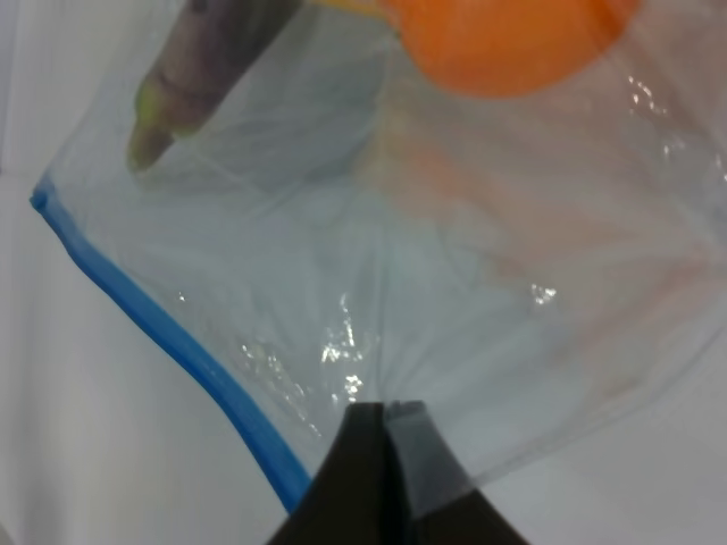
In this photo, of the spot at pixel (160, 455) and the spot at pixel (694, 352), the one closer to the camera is the spot at pixel (694, 352).
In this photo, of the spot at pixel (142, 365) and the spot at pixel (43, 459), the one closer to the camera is the spot at pixel (142, 365).
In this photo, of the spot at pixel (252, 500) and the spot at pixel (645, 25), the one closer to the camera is the spot at pixel (645, 25).
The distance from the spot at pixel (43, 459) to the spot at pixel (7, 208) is 24.9 cm.
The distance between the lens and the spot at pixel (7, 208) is 65.5 cm.
